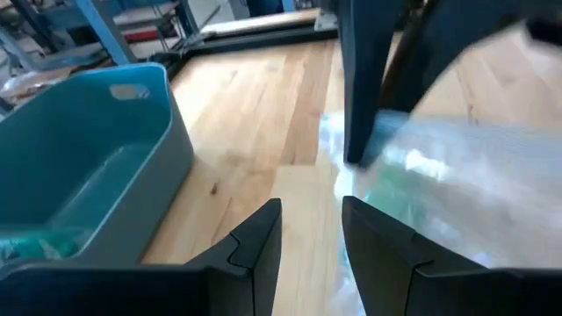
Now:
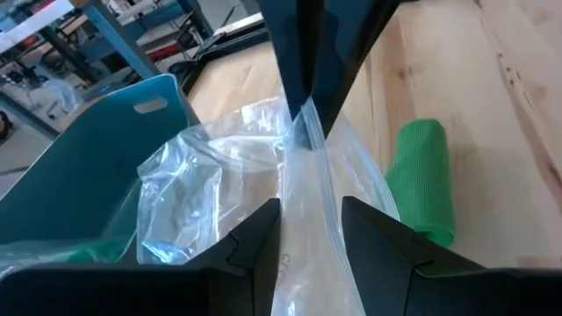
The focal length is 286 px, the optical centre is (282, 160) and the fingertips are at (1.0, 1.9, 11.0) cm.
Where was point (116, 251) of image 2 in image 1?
[70, 243]
